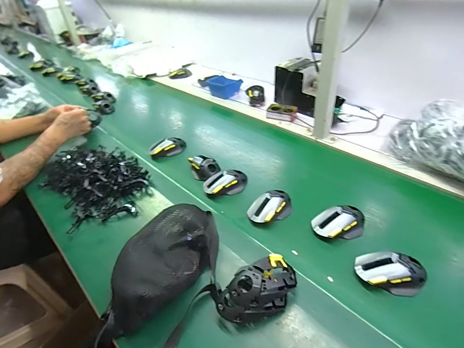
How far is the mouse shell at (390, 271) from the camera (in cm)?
49.4
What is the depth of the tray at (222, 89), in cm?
119.9
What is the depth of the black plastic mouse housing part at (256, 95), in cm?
110.6
